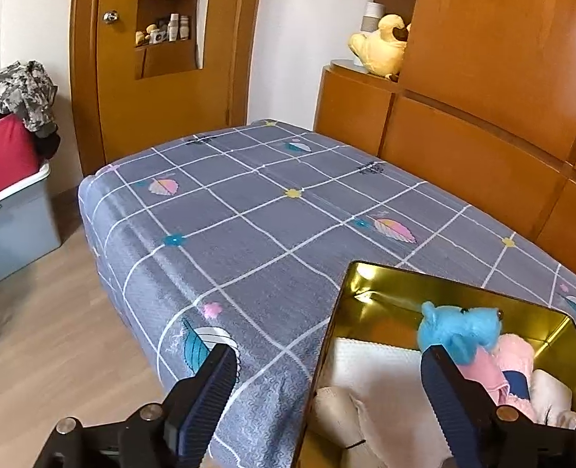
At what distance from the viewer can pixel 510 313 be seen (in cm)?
27.3

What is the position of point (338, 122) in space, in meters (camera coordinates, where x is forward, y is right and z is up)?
(0.797, 0.127, 0.298)

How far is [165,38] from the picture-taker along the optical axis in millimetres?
2070

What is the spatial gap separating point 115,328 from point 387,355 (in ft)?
2.914

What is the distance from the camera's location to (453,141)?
55.5cm

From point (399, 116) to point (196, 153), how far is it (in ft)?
1.445

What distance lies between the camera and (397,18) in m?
0.572

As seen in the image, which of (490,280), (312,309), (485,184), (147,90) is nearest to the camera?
(312,309)

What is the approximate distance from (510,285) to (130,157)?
732 mm

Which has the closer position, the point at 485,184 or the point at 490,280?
the point at 490,280

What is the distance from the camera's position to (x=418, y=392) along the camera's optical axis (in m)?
0.206

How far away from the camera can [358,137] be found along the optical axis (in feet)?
2.466

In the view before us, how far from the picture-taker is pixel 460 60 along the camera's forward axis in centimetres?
48.1

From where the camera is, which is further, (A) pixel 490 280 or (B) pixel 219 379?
(A) pixel 490 280

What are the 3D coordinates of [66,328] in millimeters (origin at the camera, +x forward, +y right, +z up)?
(817, -740, -281)

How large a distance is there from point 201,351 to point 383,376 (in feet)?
0.528

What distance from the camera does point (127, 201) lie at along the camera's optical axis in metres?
0.459

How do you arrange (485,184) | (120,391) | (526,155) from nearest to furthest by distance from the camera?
1. (526,155)
2. (485,184)
3. (120,391)

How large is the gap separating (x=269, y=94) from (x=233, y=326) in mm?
1673

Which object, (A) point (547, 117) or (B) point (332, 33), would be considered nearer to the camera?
(A) point (547, 117)

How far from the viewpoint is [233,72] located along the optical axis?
169.2 cm

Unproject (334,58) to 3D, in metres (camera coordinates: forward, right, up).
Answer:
(1.292, 0.186, 0.818)

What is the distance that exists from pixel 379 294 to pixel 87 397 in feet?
2.709
